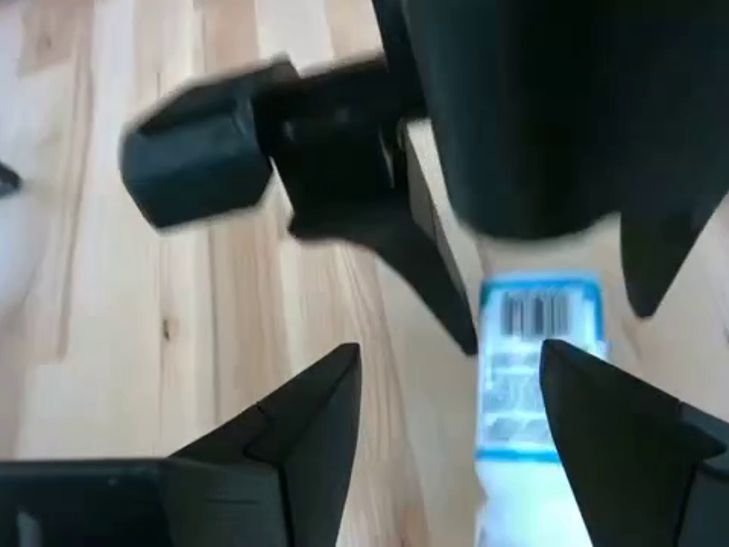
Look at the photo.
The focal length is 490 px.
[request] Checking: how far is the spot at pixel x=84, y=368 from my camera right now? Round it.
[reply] 24 cm
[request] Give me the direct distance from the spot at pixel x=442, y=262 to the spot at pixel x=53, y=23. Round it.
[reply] 39 cm
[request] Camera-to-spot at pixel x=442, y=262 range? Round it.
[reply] 13 cm
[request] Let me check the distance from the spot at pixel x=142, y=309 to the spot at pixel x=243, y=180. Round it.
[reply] 17 cm
